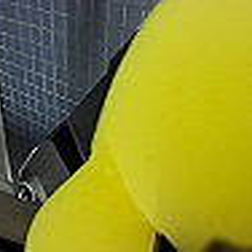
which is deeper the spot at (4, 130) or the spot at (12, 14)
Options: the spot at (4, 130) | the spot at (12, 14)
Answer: the spot at (4, 130)
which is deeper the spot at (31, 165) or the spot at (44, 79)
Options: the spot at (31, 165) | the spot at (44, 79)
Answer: the spot at (44, 79)
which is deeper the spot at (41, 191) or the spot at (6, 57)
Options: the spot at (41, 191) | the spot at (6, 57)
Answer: the spot at (6, 57)
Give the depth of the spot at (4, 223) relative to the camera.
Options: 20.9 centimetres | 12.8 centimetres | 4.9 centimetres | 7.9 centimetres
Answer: 20.9 centimetres
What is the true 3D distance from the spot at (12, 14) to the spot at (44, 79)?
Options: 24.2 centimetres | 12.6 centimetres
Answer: 24.2 centimetres
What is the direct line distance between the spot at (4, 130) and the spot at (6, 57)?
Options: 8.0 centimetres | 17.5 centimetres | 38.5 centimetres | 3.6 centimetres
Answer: 38.5 centimetres
